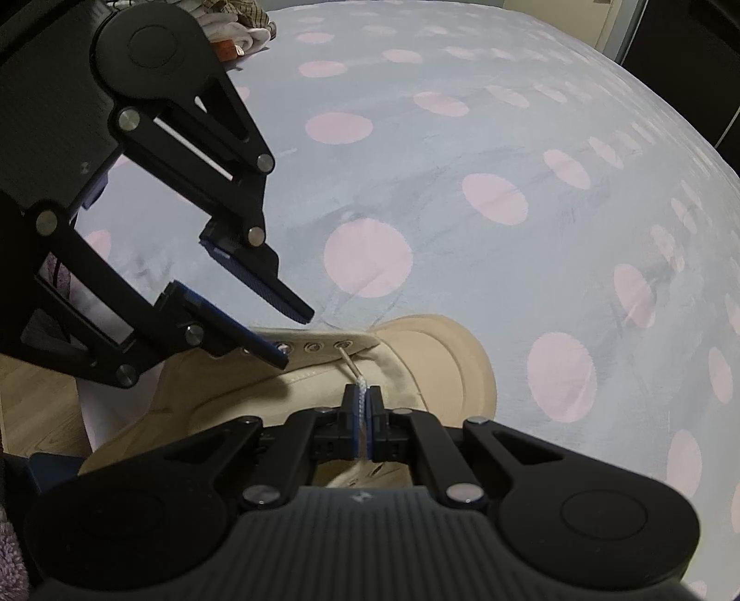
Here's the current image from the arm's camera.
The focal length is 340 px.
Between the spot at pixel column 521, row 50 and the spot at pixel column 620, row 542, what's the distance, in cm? 97.3 centimeters.
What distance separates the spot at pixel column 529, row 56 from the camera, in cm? 59.8 centimeters.
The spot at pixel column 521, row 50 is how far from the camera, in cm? 61.2 centimeters.
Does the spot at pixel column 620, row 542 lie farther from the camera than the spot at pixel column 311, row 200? No.
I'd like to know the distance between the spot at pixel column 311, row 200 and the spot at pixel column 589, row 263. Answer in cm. 27.9 centimeters.
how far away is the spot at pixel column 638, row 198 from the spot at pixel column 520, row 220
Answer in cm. 26.7 centimeters.
